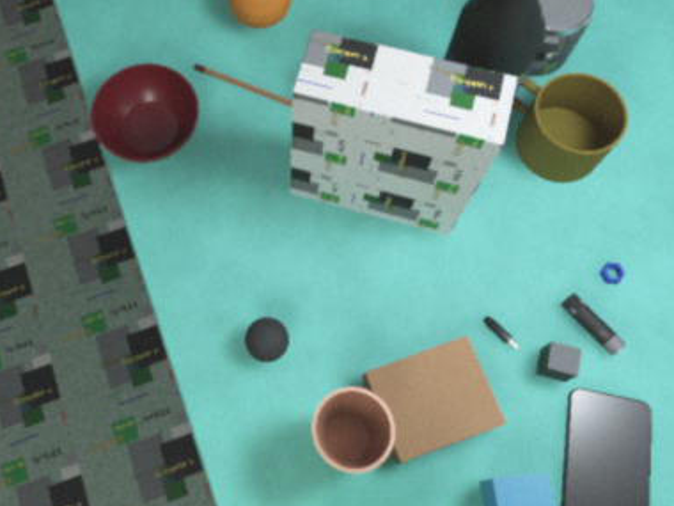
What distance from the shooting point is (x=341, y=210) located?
0.878m

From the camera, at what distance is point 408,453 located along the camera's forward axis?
0.782 meters

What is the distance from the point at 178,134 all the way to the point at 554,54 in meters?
0.404

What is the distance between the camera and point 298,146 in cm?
75.8

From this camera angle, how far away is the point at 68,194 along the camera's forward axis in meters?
1.692

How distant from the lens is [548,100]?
90.0 centimetres

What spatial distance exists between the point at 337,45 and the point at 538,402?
0.394 meters

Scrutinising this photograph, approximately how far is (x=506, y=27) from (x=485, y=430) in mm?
357

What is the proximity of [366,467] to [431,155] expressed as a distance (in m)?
0.262

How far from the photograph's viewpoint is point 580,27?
857 millimetres

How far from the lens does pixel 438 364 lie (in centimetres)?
80.7

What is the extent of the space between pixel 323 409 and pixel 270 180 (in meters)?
0.261

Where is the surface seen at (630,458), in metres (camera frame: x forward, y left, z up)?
(0.818, -0.262, -0.183)

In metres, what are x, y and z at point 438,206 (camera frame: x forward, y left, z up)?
(0.809, -0.096, 0.045)

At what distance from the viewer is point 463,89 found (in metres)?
0.668

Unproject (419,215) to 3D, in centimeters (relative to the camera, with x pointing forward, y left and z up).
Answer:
(84.4, -8.1, 3.8)

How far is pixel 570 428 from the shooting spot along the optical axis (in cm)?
82.2
